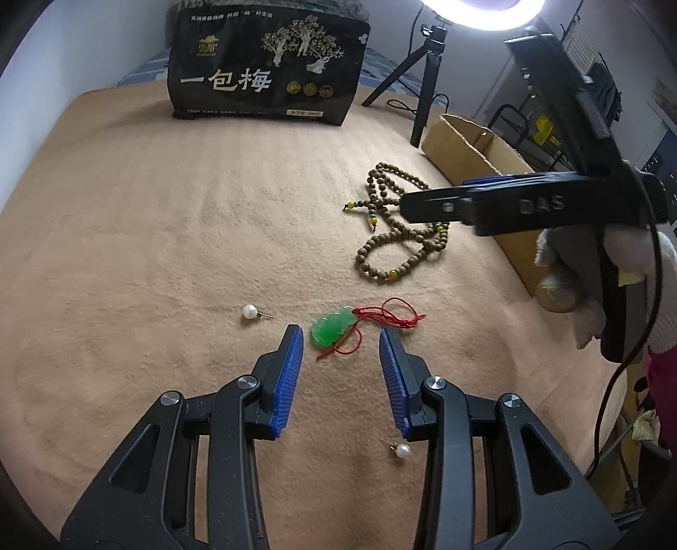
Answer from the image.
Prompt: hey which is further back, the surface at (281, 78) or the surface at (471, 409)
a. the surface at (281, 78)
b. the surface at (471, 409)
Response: a.

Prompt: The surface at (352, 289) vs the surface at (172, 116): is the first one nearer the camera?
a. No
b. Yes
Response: b.

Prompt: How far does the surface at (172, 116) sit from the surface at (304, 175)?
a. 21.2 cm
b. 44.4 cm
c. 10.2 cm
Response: a.

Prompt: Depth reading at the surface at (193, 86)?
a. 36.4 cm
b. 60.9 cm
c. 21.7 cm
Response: c.

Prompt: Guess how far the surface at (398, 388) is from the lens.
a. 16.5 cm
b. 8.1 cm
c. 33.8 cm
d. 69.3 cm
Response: b.

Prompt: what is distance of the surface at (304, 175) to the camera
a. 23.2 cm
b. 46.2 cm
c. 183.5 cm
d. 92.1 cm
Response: a.

